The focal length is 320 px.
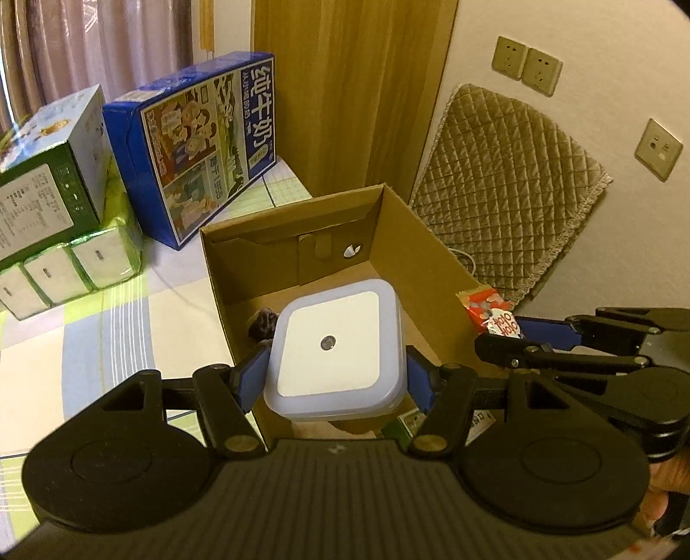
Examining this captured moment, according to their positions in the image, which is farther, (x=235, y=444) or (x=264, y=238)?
(x=264, y=238)

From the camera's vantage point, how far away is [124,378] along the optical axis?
0.305 metres

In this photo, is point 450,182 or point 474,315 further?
point 450,182

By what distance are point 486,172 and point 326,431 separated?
63.8cm

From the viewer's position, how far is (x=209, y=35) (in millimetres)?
652

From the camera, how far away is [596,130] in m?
0.432

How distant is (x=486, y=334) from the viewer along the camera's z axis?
7.28 inches

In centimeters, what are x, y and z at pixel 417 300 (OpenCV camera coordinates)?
(9.5, 3.2, 37.3)

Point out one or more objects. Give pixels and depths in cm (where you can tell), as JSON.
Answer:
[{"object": "green box", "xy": [51, 172]}, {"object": "square white night light", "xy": [334, 349], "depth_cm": 13.2}, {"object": "wooden panel", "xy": [345, 86], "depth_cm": 61.0}, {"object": "dark crinkled wrapper", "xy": [263, 325], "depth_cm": 33.6}, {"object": "quilted tan mat", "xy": [509, 181], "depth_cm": 61.0}, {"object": "open cardboard box", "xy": [413, 241], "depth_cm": 34.4}]

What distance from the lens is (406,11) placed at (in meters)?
0.524

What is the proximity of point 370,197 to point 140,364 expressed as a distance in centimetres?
33.6

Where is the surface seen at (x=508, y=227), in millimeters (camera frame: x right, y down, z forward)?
(381, -101, 641)

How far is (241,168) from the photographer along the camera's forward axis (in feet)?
1.672

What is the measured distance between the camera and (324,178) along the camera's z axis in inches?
30.39

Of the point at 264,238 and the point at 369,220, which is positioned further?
the point at 369,220

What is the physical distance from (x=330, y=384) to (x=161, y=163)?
1.173 feet

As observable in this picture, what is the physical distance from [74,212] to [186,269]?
7.15 inches

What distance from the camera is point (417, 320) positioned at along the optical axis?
0.386m
